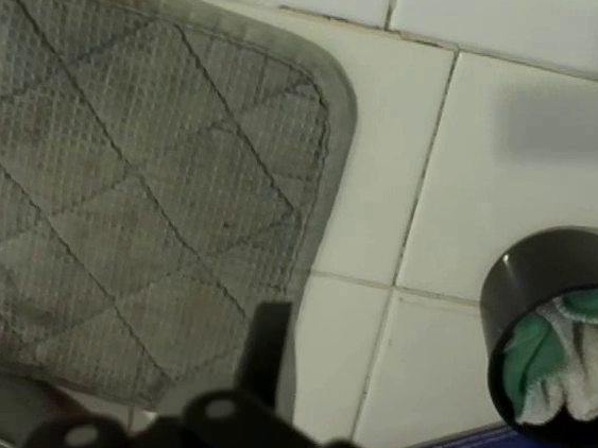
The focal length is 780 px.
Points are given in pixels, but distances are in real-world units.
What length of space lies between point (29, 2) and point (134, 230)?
103mm

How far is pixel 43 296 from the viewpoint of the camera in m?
0.37

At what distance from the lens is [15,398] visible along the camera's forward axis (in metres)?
0.37

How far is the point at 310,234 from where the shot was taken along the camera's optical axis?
35.4 cm

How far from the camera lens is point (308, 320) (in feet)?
1.23

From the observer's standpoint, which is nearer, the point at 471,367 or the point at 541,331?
the point at 541,331

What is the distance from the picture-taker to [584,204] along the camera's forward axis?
335 mm

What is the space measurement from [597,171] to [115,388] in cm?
25.0

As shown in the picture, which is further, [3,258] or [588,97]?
[3,258]

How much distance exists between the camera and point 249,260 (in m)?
0.36

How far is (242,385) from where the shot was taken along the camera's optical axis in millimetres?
126

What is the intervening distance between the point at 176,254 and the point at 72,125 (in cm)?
7.1

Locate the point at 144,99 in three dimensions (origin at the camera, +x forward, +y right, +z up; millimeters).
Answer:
(328, -63, 51)

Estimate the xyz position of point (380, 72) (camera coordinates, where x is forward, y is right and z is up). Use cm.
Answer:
(32.0, 3.4, 6.2)

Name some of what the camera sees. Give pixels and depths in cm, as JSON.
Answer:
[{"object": "grey diamond-stitched mat", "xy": [107, 169], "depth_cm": 34.2}, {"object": "black pot", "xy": [537, 272], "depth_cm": 32.1}]

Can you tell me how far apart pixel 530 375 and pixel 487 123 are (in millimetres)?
108

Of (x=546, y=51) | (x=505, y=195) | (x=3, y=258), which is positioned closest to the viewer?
(x=546, y=51)

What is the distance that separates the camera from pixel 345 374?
15.25 inches
